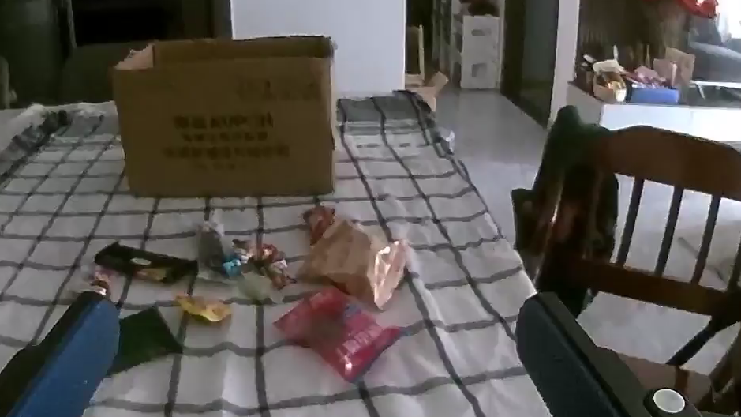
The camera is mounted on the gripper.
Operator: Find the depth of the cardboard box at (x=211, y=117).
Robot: It's roughly 48.7 cm from the lens.
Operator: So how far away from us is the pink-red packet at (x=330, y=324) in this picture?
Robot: 30.9 cm.
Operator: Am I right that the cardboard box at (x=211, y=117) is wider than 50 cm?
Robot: no
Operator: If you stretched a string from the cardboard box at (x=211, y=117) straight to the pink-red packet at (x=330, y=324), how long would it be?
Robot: That's roughly 25.9 cm.
